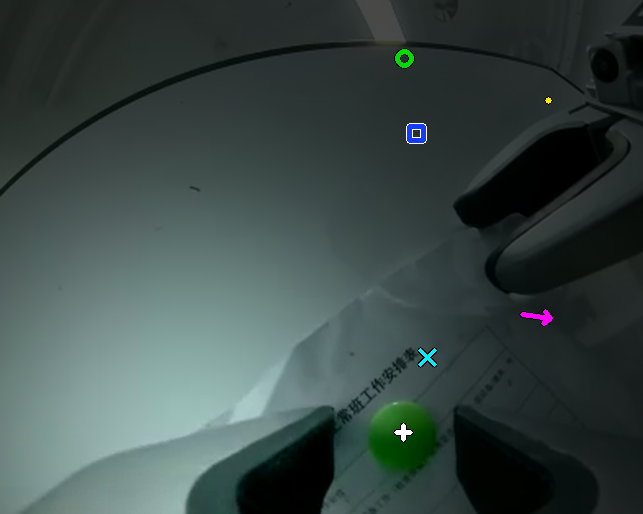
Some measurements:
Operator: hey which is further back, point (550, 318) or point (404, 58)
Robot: It's point (404, 58).
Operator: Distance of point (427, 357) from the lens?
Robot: It's about 10.3 centimeters away.
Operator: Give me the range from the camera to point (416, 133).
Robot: Around 19.3 centimeters.
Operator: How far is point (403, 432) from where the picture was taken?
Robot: I'd estimate 8.4 centimeters.
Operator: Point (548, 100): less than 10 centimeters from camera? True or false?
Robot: False.
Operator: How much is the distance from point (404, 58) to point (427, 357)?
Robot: Close to 39.0 centimeters.
